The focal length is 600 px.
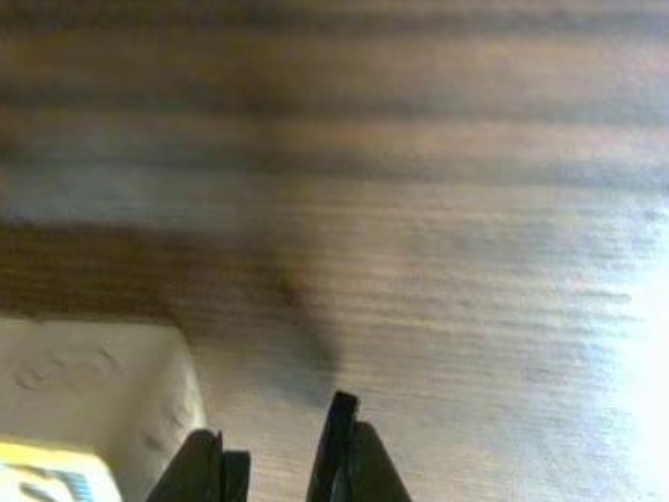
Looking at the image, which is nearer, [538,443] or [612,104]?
[612,104]

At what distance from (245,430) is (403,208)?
5.5cm

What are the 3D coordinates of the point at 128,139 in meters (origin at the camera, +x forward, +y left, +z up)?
(0.089, 0.032, 0.017)

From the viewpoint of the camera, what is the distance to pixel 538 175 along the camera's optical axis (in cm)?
8.3

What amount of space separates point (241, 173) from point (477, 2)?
3.8cm

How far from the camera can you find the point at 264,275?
0.318 ft

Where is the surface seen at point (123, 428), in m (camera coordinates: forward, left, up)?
(0.086, 0.032, -0.027)

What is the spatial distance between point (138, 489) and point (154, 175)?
0.158 feet

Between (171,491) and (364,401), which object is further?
(364,401)

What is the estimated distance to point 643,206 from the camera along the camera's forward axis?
8.3 centimetres

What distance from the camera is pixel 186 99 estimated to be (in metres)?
0.084

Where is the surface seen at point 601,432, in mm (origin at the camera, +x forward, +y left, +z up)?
(102, -41, -29)

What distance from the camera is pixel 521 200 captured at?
3.36 inches

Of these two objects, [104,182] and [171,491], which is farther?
[104,182]

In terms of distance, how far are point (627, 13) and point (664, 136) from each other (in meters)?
0.016

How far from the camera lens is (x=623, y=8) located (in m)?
0.073

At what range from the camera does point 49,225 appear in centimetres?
9.8

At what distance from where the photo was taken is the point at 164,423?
0.097 metres

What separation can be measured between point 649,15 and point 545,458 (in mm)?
70

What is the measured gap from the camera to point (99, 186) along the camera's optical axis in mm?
93
